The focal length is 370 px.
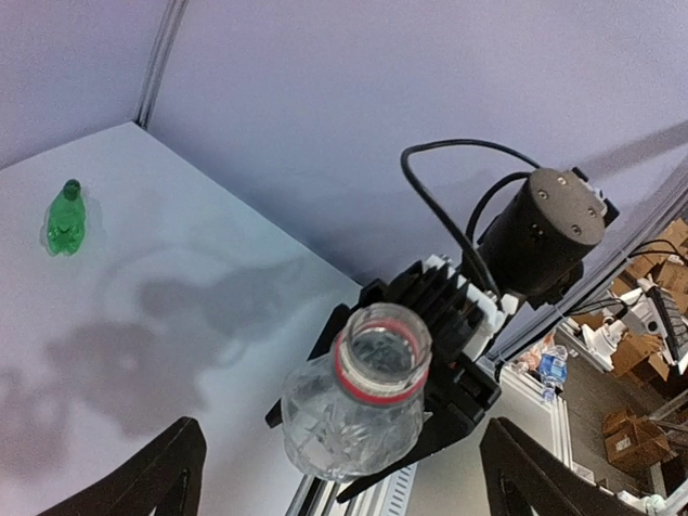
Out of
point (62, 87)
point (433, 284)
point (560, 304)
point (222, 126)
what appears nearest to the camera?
point (433, 284)

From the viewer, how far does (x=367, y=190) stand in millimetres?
696

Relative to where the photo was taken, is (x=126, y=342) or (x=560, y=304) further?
(x=560, y=304)

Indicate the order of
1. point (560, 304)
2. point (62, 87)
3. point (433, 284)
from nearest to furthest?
point (433, 284) → point (62, 87) → point (560, 304)

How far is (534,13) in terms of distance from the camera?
1.477 feet

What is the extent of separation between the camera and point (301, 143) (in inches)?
27.15

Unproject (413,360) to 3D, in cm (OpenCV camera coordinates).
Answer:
(2.0, 2.9, 10.2)

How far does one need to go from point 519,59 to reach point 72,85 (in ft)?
2.606

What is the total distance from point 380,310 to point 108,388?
0.407 meters

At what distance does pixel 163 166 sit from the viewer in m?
0.675

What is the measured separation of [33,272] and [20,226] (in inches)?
3.81

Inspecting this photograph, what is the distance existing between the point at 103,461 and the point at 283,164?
1.988ft

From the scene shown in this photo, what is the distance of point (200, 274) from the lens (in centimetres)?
55.2

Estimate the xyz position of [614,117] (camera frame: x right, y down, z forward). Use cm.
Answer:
(46.5, -23.8, 48.2)

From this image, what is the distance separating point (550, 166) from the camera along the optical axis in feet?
1.850

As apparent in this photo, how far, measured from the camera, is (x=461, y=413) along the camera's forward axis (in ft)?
0.554

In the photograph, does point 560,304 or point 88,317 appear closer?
point 88,317

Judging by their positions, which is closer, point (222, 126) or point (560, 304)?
point (560, 304)

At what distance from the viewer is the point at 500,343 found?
768 millimetres

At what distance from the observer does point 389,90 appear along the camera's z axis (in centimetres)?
59.2

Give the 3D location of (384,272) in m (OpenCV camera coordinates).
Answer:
(0.085, 0.031, 0.775)

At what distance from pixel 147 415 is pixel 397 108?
0.600 metres

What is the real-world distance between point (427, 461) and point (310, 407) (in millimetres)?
490
